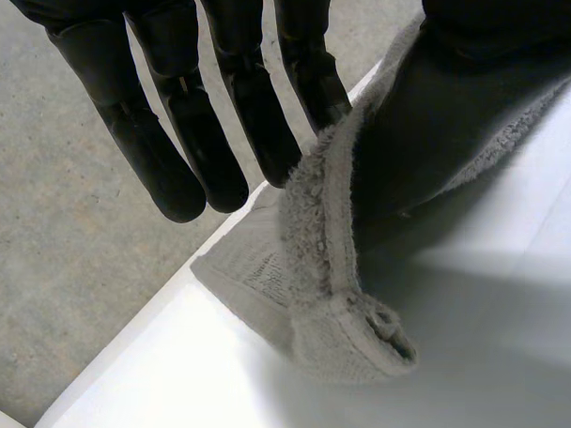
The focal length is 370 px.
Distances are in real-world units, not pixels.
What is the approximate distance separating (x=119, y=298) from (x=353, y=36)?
658 millimetres

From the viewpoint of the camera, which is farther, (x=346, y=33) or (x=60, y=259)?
(x=346, y=33)

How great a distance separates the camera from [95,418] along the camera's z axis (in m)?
0.305

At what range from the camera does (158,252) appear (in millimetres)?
590

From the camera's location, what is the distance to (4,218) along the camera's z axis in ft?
1.684

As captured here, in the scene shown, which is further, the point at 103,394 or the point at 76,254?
the point at 76,254

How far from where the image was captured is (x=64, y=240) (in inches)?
21.27

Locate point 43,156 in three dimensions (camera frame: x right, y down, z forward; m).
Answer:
(-0.353, -0.084, 0.534)

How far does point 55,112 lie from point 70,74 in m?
0.062

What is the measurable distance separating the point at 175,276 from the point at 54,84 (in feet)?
1.105

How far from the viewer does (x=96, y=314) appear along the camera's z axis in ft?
1.814

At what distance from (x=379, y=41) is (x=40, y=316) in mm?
791

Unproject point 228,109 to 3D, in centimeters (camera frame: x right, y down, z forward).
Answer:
(-9.9, -18.2, 64.1)

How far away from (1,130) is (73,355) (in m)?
0.339

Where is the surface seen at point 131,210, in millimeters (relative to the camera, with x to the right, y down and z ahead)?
(-241, -5, 577)

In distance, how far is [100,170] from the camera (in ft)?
1.843

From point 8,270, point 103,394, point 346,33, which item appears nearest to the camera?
point 103,394

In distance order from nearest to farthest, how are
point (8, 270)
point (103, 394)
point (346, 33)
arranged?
point (103, 394)
point (8, 270)
point (346, 33)

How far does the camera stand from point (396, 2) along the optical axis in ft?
2.608

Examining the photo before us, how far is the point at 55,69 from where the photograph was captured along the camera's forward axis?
1.783 ft

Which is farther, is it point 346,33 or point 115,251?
point 346,33

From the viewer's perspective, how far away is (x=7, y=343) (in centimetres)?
50.9

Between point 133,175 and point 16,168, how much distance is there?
15.6cm
